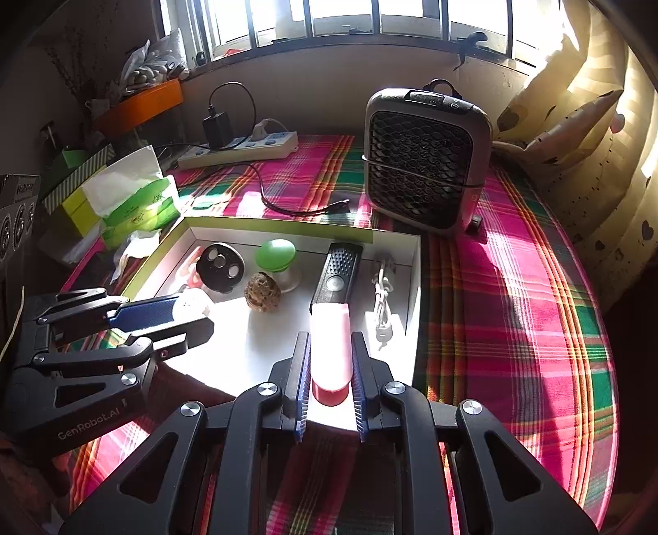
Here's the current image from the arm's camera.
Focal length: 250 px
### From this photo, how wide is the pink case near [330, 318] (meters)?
about 0.017 m

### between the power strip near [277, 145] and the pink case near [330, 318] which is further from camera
the power strip

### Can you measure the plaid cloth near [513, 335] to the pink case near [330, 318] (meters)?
about 0.158 m

